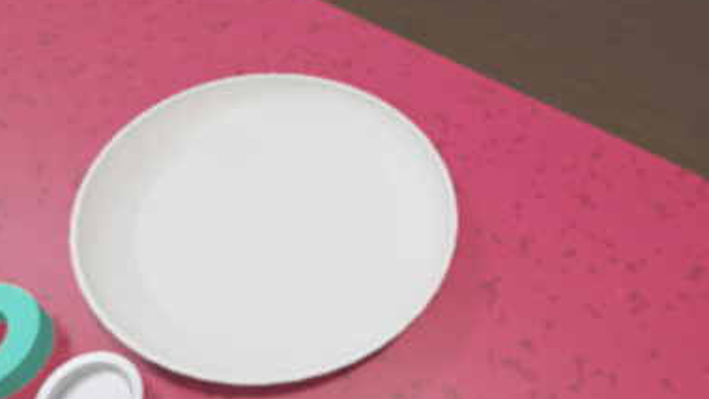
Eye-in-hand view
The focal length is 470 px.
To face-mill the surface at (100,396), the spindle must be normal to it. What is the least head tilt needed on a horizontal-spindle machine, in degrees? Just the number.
90
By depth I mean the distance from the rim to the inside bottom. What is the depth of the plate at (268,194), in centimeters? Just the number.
2.5
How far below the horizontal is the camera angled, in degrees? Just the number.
52
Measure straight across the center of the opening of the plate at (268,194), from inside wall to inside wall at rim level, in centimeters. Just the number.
22.7
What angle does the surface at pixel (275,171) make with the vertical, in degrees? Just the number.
90
